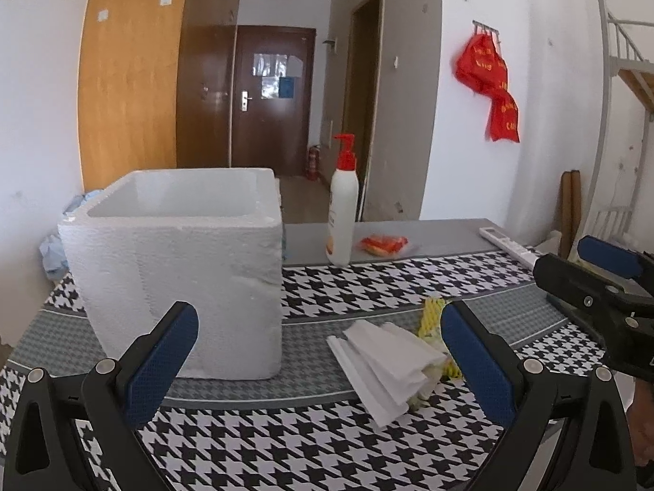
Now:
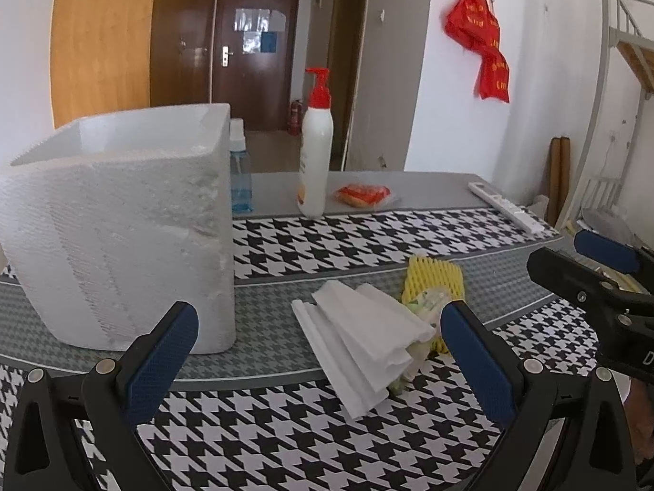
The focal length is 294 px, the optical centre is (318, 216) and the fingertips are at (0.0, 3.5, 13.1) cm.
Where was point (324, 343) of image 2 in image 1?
[355, 369]
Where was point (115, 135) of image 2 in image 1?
[169, 192]
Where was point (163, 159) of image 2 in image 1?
[243, 228]
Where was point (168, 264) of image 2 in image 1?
[237, 306]
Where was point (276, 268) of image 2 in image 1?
[311, 310]
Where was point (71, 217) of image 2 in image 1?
[157, 266]
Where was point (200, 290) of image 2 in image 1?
[260, 326]
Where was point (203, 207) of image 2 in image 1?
[270, 263]
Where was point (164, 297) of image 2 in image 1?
[230, 332]
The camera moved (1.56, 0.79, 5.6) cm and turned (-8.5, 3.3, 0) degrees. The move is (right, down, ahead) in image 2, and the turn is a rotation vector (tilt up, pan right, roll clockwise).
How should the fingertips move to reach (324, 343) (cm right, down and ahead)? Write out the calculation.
Match in image 1: (355, 369)
Lens distortion: too large to triangulate
Depth by eye: about 21.1 cm
Right of the camera: about 0.5 cm
Down from the camera: about 9.7 cm
Offset = (right, down, depth) - fingertips = (0.5, 9.7, 21.1) - (0.0, 3.5, 13.1) = (0.5, 6.2, 8.0) cm
Is that point where the fingertips would close? no
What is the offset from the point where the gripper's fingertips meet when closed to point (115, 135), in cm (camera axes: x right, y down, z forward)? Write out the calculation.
Match in image 1: (169, 192)
Lens distortion: too large to triangulate
Depth by eye: about 24.0 cm
Right of the camera: about -20.8 cm
Down from the camera: about -8.3 cm
Offset = (right, down, depth) - fingertips = (-20.8, -8.3, 24.0) - (0.0, 3.5, 13.1) = (-20.8, -11.8, 10.9) cm
Is that point where the fingertips would close? no
